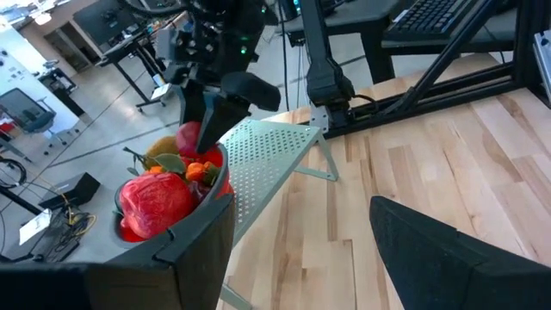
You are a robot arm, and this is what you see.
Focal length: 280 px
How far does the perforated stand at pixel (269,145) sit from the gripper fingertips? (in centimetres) 41.7
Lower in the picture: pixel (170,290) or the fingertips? pixel (170,290)
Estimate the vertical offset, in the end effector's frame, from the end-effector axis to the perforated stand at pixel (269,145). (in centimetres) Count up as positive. -10.3
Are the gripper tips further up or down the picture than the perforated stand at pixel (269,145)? down
